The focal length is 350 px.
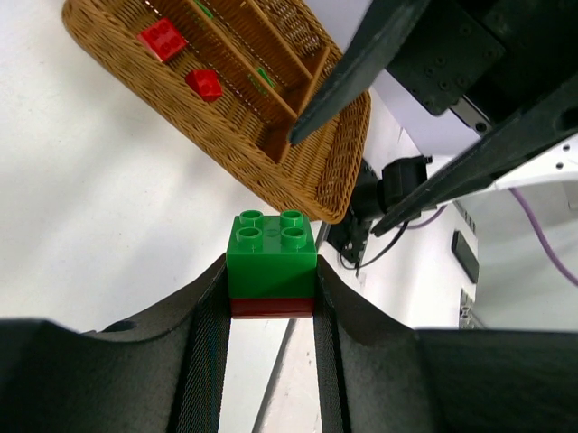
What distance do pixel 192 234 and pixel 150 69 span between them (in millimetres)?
172

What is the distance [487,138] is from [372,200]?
0.430 m

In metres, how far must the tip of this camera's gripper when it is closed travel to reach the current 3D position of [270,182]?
0.291

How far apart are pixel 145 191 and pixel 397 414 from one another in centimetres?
36.1

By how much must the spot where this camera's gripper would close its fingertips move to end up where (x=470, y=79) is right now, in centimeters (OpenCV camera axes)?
(8.7, -7.9, 0.6)

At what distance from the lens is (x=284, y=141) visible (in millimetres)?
444

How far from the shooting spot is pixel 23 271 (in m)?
0.278

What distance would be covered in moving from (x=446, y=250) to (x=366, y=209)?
0.418 metres

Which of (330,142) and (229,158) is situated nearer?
(229,158)

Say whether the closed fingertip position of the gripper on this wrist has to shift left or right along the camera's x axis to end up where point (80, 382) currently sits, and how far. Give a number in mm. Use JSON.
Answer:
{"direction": "left", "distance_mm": 20}

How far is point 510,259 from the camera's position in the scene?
1.217 metres

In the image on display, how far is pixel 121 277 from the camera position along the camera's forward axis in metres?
0.330

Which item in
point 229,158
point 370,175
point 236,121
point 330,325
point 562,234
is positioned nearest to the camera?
point 330,325

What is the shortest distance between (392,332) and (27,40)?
1.294 feet

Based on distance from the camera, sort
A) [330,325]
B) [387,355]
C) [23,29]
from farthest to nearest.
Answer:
[23,29] → [330,325] → [387,355]

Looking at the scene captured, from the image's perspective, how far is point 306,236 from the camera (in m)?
0.129

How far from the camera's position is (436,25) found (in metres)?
0.150

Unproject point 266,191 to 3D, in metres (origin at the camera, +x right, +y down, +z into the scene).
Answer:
(-0.027, -0.035, 0.454)

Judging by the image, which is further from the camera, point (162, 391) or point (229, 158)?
point (229, 158)

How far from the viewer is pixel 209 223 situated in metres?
0.407

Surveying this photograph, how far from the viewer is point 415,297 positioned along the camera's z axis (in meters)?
0.718

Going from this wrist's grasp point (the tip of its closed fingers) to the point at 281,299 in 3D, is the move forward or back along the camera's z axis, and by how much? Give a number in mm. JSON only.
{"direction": "back", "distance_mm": 22}

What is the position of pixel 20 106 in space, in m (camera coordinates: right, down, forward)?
(-0.229, -0.096, 0.298)

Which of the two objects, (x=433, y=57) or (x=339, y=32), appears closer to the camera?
(x=433, y=57)

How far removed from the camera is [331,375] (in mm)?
78

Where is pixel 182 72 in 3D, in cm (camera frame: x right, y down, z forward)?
(-12.3, -17.2, 41.3)
